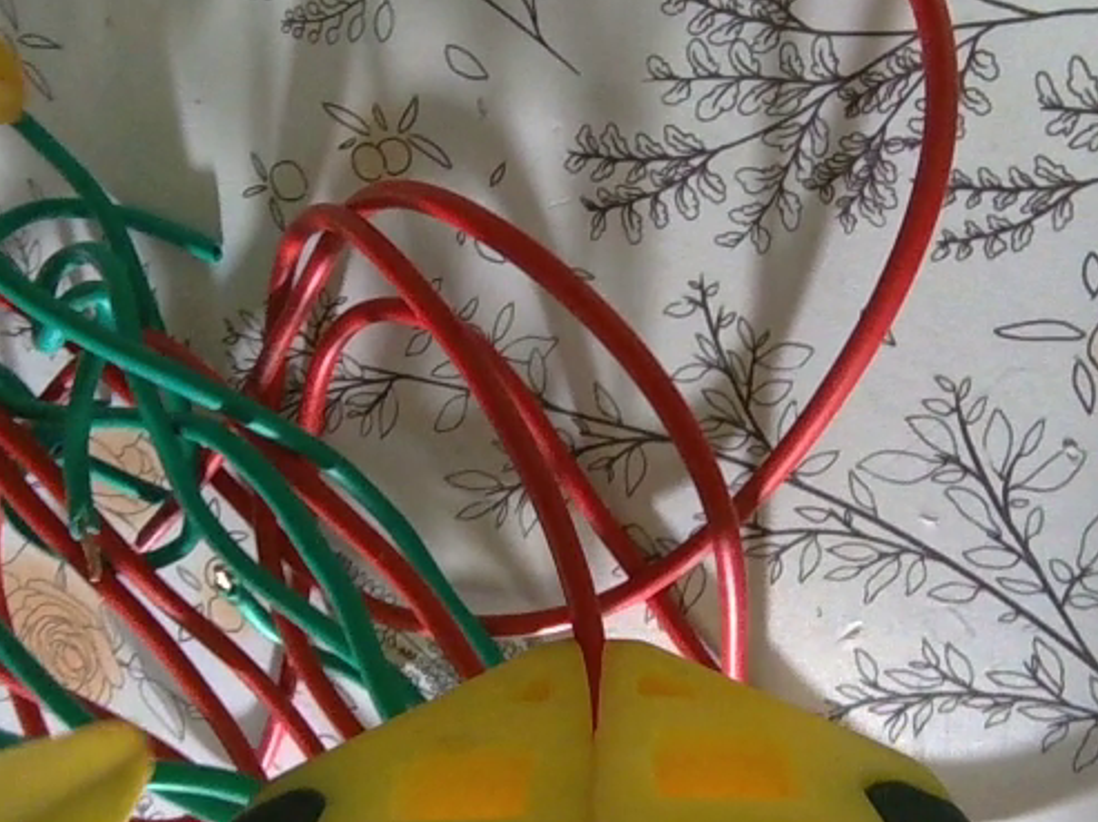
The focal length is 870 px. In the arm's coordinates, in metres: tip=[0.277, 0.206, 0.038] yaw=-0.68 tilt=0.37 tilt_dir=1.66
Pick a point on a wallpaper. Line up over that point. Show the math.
Wallpaper: at (615, 32)
Going straight down, the gripper lands at: (635, 591)
Gap right in the image ~ -0.002 m
Gap up in the image ~ 0.071 m
Image right, in the arm's axes = (cos(yaw), sin(yaw)) = (cos(-0.68), sin(-0.68)) = (0.778, -0.629)
Image up, in the arm's axes = (-sin(yaw), cos(yaw)) = (0.629, 0.778)
Move = gap right * image right + gap up * image up = -0.002 * (0.778, -0.629) + 0.071 * (0.629, 0.778) = (0.043, 0.056) m
Target = tip + move = (0.277, 0.206) + (0.043, 0.056) = (0.320, 0.262) m
Length of the move = sqrt(0.043**2 + 0.056**2) = 0.071 m
Lined up already (within 0.02 m)? 0.071 >= 0.02, so no
